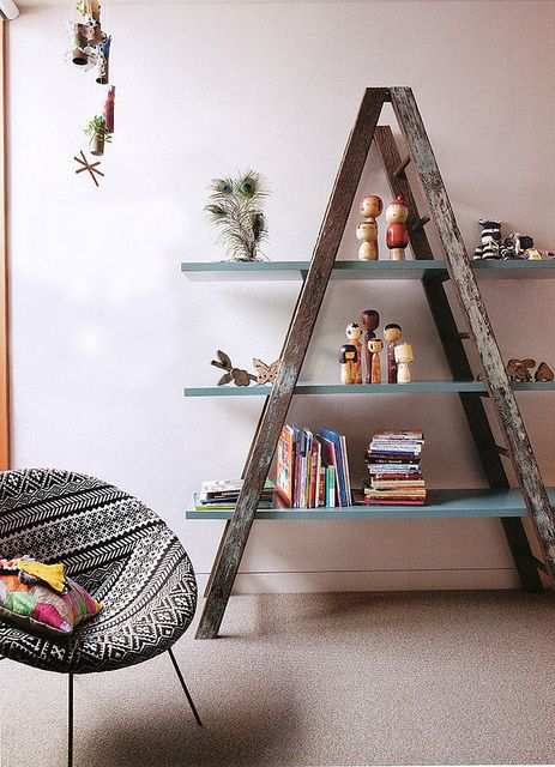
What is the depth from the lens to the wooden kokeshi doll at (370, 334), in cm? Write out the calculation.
Opposite edges: (370, 309), (370, 383)
True span parallel to the image plane ≈ 29.9 cm
Span in pixels = 383 - 309 = 74 px
Focal length ≈ 740 px
Distance = focal length · true span / span in pixels = 740 · 29.9 / 74 = 299.0 cm
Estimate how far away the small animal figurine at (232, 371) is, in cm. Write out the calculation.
Opposite edges: (216, 352), (257, 382)
True span parallel to the image plane ≈ 20.1 cm
Span in pixels = √((257 - 216)² + (382 - 352)²) = 51 px
Distance = focal length · true span / span in pixels = 740 · 20.1 / 51 = 291.6 cm
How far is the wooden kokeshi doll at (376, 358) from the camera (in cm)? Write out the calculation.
Opposite edges: (376, 337), (375, 384)
True span parallel to the image plane ≈ 18.4 cm
Span in pixels = √((376 - 375)² + (384 - 337)²) = 47 px
Distance = focal length · true span / span in pixels = 740 · 18.4 / 47 = 289.7 cm
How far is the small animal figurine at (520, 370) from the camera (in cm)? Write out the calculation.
Opposite edges: (505, 366), (536, 366)
True span parallel to the image plane ≈ 12.3 cm
Span in pixels = 536 - 505 = 31 px
Distance = focal length · true span / span in pixels = 740 · 12.3 / 31 = 293.6 cm
